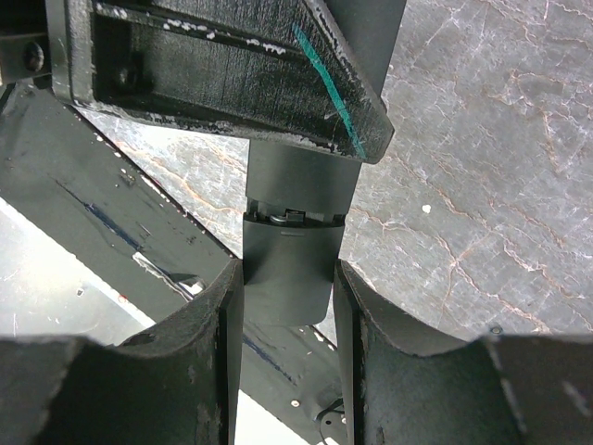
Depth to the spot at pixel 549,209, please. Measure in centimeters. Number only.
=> 28.0
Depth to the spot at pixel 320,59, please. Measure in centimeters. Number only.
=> 9.3
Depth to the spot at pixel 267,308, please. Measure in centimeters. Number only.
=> 15.1
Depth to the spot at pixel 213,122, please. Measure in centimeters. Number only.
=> 9.4
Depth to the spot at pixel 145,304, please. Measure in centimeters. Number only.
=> 35.5
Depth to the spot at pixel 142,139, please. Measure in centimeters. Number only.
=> 29.5
